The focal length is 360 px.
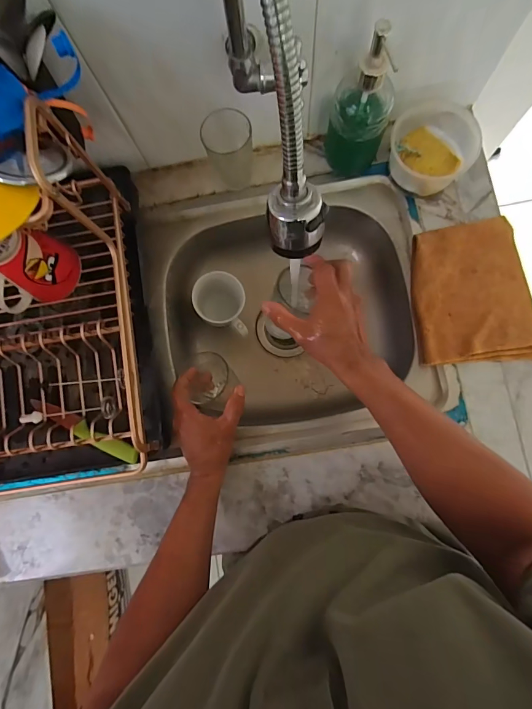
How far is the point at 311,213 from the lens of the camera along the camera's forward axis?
28.6cm

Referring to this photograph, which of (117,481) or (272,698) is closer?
(272,698)

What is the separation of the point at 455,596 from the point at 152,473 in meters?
0.399

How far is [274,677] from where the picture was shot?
0.191 metres

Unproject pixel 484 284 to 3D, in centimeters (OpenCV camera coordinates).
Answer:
(30.2, -9.6, 49.9)

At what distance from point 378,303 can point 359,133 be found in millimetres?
250

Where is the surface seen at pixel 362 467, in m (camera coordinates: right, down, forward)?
(0.131, 0.153, 0.491)

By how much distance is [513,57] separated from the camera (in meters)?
0.455

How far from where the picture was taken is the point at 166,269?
55.7 centimetres

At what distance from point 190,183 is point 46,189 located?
27.4 centimetres

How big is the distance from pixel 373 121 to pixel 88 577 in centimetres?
123.5

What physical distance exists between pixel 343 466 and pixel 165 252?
406 millimetres

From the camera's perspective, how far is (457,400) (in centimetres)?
49.0

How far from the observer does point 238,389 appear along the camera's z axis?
1.514 feet

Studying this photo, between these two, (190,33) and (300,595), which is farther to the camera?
(190,33)

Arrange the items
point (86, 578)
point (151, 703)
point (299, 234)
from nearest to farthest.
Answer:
point (151, 703), point (299, 234), point (86, 578)

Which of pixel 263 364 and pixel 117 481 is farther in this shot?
pixel 263 364

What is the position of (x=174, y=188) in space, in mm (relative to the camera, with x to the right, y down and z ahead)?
(-143, -258, 562)

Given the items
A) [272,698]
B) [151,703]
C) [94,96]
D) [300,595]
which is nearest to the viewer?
[272,698]

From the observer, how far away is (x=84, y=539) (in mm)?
500

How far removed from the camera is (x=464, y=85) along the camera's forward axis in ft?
1.619

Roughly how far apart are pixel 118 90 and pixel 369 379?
437 millimetres

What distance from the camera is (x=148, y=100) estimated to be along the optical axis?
434mm
